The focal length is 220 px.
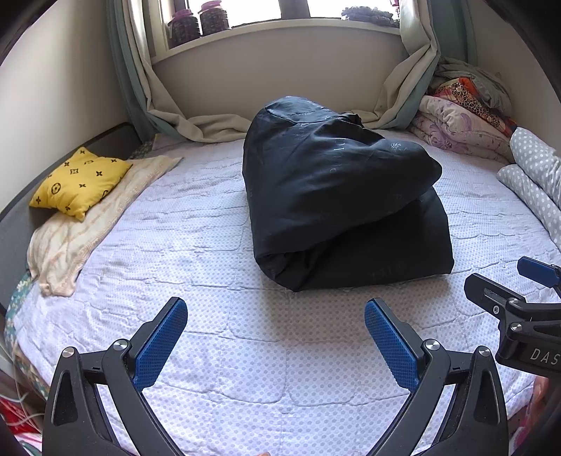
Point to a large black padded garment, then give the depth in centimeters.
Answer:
(336,207), 19.5 centimeters

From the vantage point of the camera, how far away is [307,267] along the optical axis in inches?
8.77

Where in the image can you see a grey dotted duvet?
[536,179]

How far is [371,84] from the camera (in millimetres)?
770

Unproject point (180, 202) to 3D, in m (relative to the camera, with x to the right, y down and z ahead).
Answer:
(-0.236, -0.092, 0.506)

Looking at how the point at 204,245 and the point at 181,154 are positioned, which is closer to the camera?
the point at 204,245

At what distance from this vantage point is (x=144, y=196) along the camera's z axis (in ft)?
1.87

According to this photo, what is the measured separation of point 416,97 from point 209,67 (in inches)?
36.82

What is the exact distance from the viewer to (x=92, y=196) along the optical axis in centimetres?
48.8

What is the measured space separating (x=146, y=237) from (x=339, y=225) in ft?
1.29

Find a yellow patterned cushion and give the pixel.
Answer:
[79, 180]

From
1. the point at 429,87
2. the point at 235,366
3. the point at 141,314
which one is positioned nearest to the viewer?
the point at 235,366

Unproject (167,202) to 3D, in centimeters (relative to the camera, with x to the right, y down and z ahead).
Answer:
(-28.1, -9.6, 51.8)

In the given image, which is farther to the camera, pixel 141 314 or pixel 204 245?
pixel 204 245

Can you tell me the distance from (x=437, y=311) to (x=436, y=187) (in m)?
0.34

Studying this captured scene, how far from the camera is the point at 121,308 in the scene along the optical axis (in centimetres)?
26.1

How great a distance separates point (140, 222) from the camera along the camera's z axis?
464 millimetres

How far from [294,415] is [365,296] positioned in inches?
6.13

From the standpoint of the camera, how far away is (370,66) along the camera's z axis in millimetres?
706

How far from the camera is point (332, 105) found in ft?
2.88

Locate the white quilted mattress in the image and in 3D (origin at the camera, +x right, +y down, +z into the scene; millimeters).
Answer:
[196,245], at (-135, 13, 360)

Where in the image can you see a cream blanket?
(73, 241)
